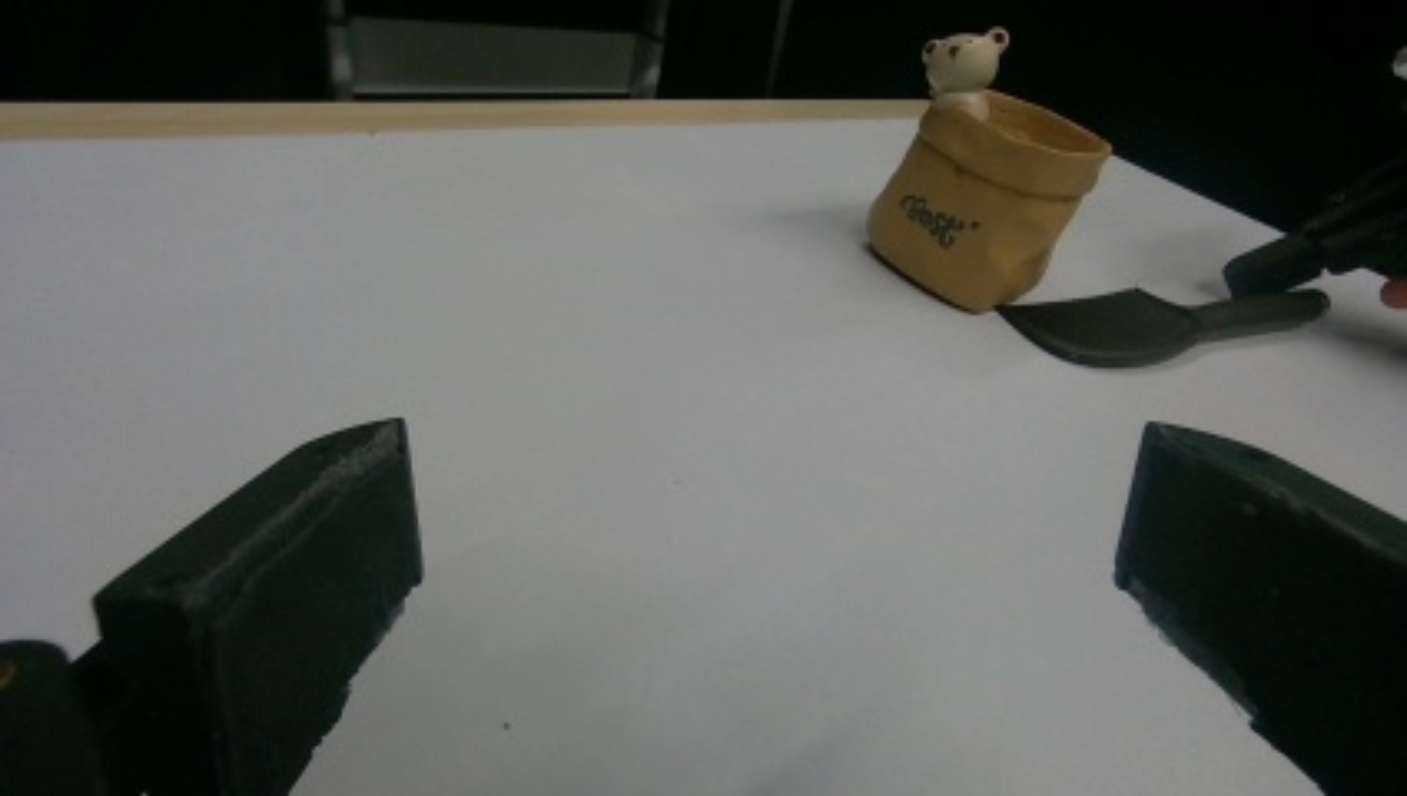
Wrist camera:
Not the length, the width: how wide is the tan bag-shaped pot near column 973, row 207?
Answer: 7.4 cm
